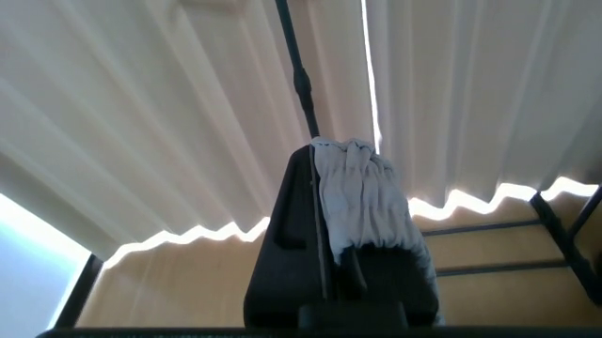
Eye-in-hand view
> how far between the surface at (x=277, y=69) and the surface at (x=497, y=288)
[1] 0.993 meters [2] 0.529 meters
1
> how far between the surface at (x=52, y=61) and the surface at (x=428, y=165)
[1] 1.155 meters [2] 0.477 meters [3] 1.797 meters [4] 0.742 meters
1
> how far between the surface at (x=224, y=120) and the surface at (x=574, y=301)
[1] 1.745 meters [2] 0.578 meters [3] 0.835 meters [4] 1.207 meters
4
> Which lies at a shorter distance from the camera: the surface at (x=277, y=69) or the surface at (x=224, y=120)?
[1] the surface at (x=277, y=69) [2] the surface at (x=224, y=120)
1
